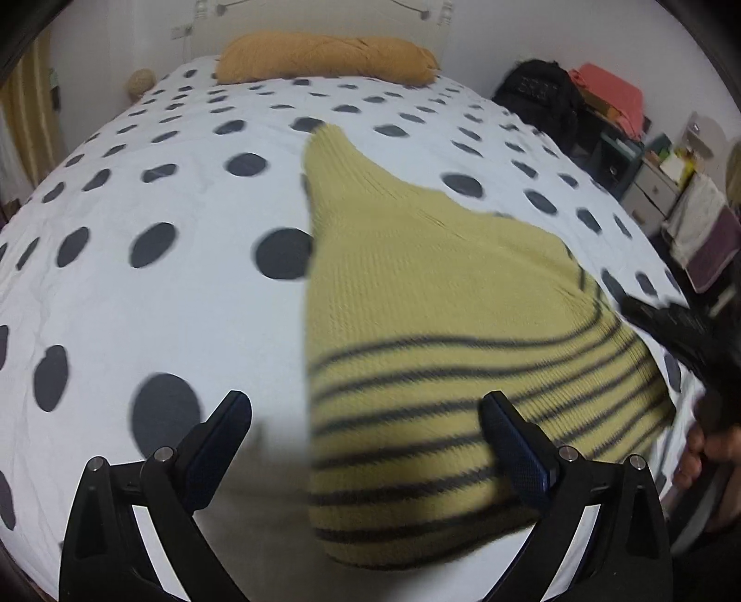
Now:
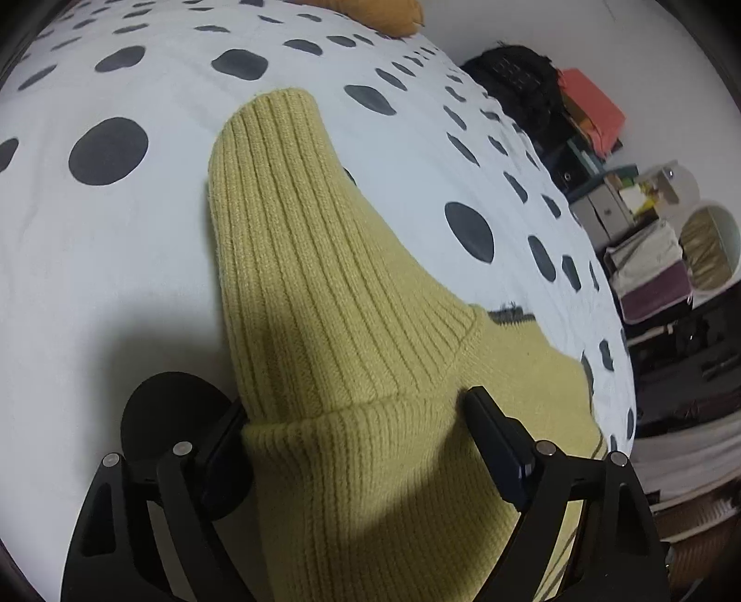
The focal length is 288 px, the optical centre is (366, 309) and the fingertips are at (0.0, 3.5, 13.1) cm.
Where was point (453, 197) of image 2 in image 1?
[447, 169]
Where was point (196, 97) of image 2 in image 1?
[284, 141]
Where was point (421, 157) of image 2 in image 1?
[426, 154]
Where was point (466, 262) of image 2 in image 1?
[454, 195]
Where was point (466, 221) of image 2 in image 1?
[458, 180]
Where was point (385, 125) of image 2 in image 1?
[401, 143]
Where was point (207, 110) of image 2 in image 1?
[294, 146]
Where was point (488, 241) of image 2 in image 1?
[477, 189]
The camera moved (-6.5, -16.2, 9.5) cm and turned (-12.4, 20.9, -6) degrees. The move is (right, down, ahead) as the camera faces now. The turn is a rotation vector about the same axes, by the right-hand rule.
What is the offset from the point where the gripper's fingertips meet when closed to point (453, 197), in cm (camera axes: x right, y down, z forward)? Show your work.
Same point in image 1: (447, 169)
Lens distortion: too large to triangulate
Depth: about 23.3 cm
Right of the camera: about 7.7 cm
Down from the camera: about -10.0 cm
Offset = (right, down, depth) - fingertips = (7.7, -10.0, 23.3) - (0.0, 3.5, 13.1) = (7.7, -13.5, 10.2) cm
Between the fingers? no
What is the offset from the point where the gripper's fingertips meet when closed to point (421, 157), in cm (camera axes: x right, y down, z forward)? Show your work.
Same point in image 1: (426, 154)
Lens distortion: too large to triangulate
Depth: about 23.4 cm
Right of the camera: about 5.0 cm
Down from the camera: about -13.9 cm
Offset = (right, down, depth) - fingertips = (5.0, -13.9, 23.4) - (0.0, 3.5, 13.1) = (5.0, -17.4, 10.3) cm
Between the fingers? no
